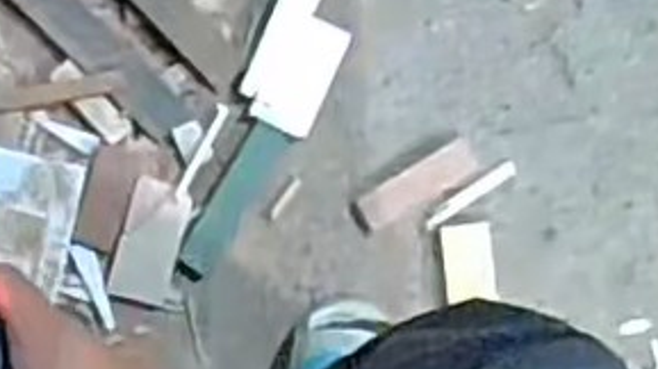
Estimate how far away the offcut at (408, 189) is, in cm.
133.4
